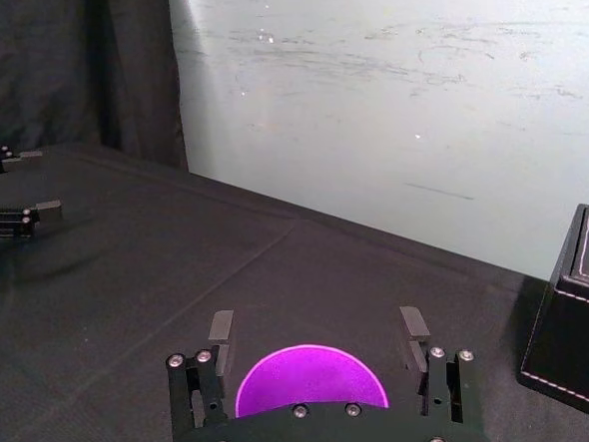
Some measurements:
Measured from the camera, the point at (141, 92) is 0.790m away.
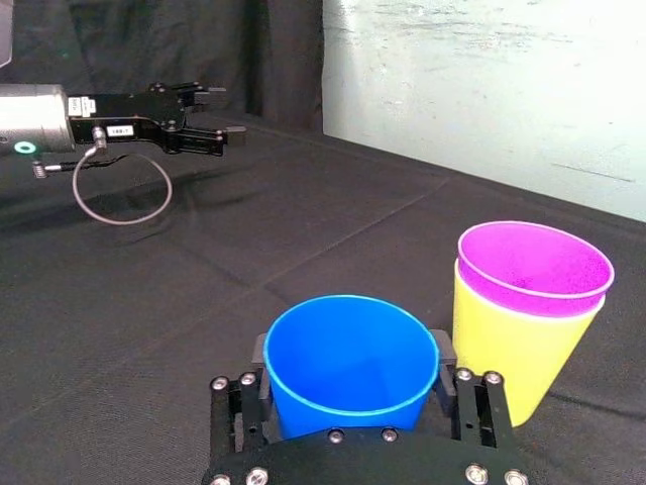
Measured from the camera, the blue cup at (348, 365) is 0.187m away.
